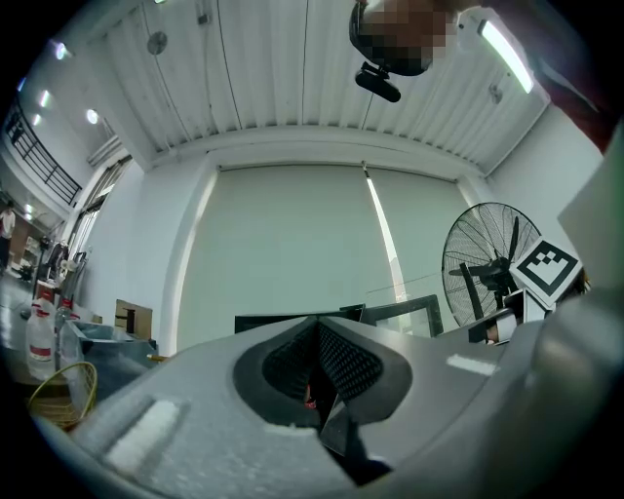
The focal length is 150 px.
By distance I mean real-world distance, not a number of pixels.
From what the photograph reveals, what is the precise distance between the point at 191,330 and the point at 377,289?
1.41m

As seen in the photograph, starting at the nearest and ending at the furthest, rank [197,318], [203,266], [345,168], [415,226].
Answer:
1. [197,318]
2. [203,266]
3. [415,226]
4. [345,168]

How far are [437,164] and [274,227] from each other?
7.961 ft

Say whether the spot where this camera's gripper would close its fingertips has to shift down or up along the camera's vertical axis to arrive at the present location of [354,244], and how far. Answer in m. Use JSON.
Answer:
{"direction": "up", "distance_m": 0.070}

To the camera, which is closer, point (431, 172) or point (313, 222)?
point (313, 222)

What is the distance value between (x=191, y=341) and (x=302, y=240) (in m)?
1.14

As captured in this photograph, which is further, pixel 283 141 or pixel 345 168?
pixel 345 168

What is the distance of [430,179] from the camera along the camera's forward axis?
5.544ft

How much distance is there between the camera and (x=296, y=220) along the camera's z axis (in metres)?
1.23

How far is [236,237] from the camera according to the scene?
1.13 m

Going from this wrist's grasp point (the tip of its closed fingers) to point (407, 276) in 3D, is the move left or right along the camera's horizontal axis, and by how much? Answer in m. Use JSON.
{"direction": "right", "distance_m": 0.772}

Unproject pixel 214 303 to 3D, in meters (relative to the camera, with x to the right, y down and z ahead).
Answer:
(-0.706, 0.413, 0.896)

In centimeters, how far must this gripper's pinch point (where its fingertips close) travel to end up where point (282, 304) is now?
93.0

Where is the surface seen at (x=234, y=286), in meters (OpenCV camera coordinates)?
(-0.564, 0.289, 0.967)

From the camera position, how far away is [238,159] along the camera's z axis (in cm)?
144.9

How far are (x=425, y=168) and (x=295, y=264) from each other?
7.279 ft

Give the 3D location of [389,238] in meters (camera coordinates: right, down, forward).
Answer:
(0.687, -0.070, 1.226)

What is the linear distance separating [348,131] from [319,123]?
1.165 feet

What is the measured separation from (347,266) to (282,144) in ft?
4.76

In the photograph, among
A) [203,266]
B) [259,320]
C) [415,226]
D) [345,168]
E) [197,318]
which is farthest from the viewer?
[345,168]

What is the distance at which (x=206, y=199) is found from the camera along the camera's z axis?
126.5 centimetres

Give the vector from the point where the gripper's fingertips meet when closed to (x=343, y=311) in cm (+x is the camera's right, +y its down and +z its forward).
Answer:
(8.7, 14.8, 31.5)

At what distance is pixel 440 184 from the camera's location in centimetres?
167.9

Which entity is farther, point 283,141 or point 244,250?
point 283,141

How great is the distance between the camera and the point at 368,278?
1.07 metres

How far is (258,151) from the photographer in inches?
56.32

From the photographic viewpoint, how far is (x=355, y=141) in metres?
1.45
